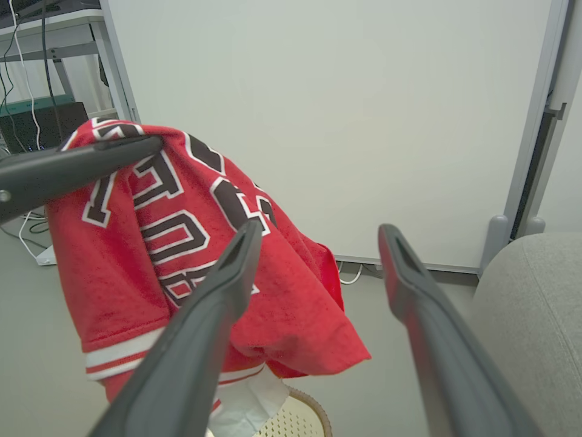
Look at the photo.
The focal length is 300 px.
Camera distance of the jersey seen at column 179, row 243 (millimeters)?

The jersey seen at column 179, row 243 sits about 161 millimeters away.

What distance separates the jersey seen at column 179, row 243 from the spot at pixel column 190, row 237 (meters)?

~0.007 meters

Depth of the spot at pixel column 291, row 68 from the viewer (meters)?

Estimated at 0.660 meters.

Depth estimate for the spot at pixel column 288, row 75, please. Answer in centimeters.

Maybe 67.0 centimeters.

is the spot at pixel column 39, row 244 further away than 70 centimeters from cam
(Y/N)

Y

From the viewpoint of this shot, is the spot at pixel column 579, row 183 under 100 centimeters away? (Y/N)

Y

